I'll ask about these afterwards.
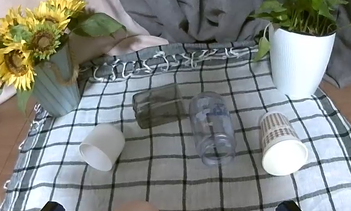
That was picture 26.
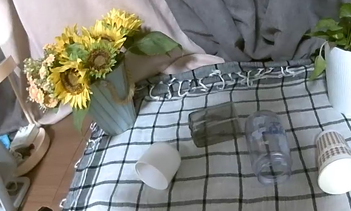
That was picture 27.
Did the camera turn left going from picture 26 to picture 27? yes
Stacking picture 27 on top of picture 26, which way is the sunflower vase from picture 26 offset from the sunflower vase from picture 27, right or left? left
